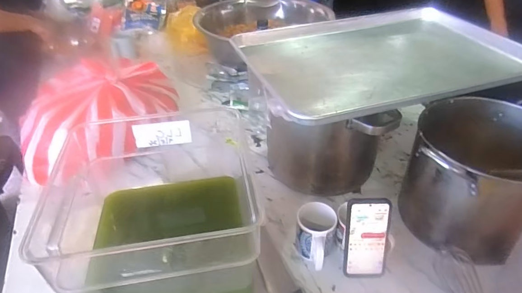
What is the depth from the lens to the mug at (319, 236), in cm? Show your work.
Edges: (326, 204), (314, 269)
Real size across the view ≈ 13.2 cm
Apparent size = √((326 - 314)² + (269 - 204)²) = 66 px
Focal length ≈ 360 px
Distance = focal length × real size / apparent size = 360 × 13.2 / 66 = 72.0 cm
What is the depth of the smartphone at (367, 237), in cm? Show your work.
Edges: (370, 198), (363, 277)
Real size across the view ≈ 15.1 cm
Apparent size = √((370 - 363)² + (277 - 198)²) = 79 px
Distance = focal length × real size / apparent size = 360 × 15.1 / 79 = 68.8 cm
